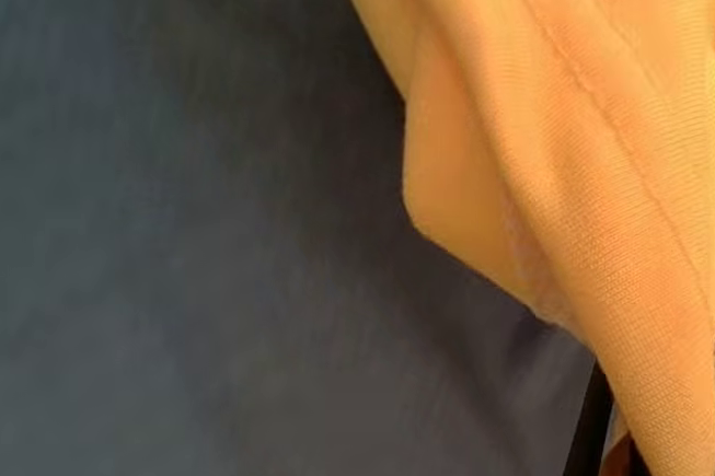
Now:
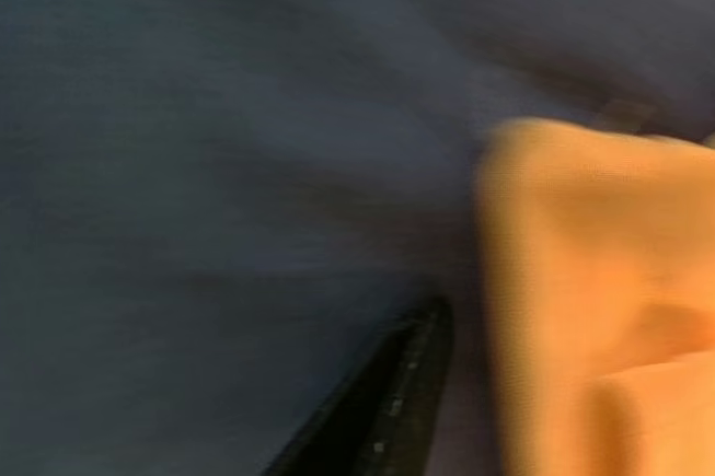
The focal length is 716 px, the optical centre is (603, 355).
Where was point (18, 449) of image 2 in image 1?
out of view
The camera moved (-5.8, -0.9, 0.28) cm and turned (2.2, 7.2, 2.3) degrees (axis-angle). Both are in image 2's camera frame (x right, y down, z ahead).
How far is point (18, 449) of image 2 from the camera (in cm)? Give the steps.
Match in image 1: out of view, so can't triangulate
Depth ≈ 9.6 cm
